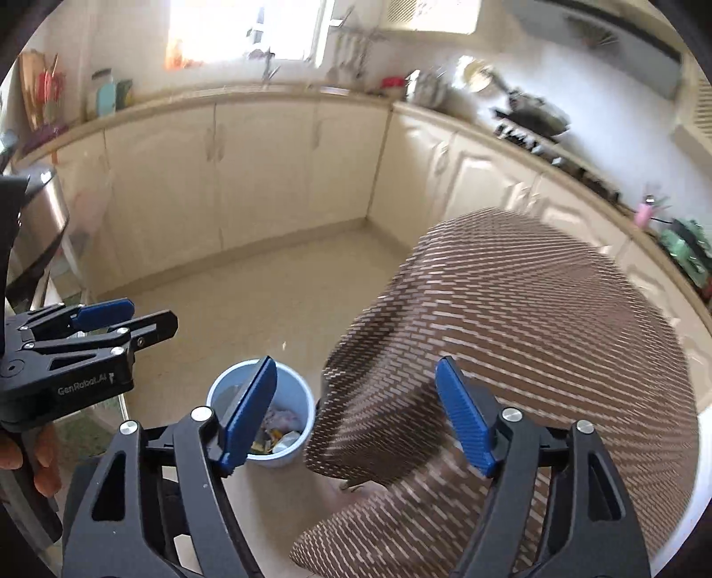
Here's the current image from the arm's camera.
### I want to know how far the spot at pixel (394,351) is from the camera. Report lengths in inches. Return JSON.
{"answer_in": 9.7}

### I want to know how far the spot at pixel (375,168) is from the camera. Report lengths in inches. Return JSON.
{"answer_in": 55.4}

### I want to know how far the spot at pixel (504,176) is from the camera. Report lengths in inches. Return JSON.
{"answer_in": 34.8}

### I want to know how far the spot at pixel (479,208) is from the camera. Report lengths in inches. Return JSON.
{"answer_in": 40.7}

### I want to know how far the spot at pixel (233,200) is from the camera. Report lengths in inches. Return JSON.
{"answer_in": 41.1}

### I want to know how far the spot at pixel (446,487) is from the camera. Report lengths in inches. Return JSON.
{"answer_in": 5.0}

